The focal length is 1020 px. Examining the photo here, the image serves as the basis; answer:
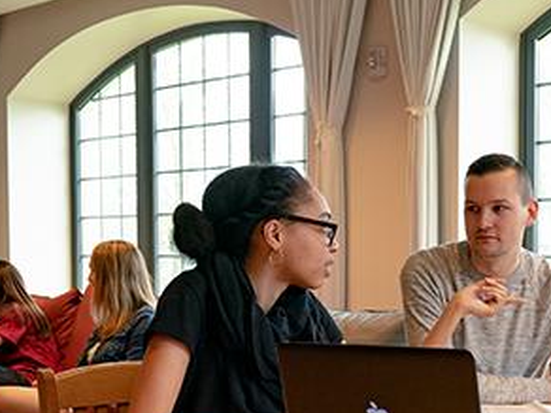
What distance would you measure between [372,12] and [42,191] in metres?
3.30

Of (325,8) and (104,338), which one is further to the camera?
(325,8)

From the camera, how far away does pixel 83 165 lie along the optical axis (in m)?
7.36

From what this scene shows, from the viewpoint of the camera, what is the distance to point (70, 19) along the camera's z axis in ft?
21.5

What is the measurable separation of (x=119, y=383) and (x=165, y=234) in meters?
4.59

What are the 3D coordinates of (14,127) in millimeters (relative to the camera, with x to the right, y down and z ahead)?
(-1738, -521, 7105)

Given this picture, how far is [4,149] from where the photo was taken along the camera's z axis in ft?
23.3

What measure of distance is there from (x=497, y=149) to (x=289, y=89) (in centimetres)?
161

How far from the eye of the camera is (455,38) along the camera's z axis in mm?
4458

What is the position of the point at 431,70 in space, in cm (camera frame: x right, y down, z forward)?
(68, -59, 446)

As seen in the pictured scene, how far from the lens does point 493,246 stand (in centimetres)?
253

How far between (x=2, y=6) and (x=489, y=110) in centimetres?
357

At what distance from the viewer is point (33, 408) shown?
3541 mm

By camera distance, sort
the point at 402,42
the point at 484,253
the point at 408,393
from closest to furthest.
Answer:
the point at 408,393, the point at 484,253, the point at 402,42

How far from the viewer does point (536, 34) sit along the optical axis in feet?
15.5

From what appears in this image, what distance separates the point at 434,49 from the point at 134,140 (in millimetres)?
2945

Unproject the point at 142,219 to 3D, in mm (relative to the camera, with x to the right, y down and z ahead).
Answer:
(-848, 91, 6711)

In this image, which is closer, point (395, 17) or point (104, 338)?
point (104, 338)

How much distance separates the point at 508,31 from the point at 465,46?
37 cm

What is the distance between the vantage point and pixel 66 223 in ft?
24.2

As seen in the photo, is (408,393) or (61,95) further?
(61,95)

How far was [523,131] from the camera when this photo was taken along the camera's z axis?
4763 mm

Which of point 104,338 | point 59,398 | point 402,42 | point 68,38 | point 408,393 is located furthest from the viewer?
point 68,38
